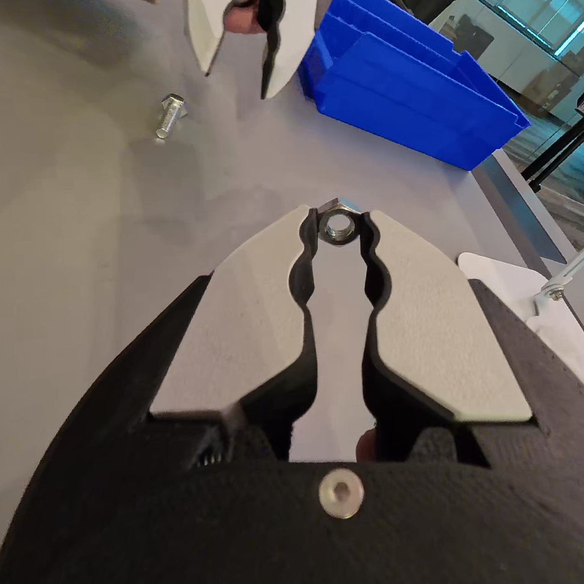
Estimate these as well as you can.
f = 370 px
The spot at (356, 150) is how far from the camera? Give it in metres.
0.387
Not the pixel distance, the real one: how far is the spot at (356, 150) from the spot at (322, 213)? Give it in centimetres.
29.2
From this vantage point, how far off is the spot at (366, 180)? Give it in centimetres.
36.1
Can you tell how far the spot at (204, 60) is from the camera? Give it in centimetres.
19.7
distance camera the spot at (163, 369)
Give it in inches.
3.1
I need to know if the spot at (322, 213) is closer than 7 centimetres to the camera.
No
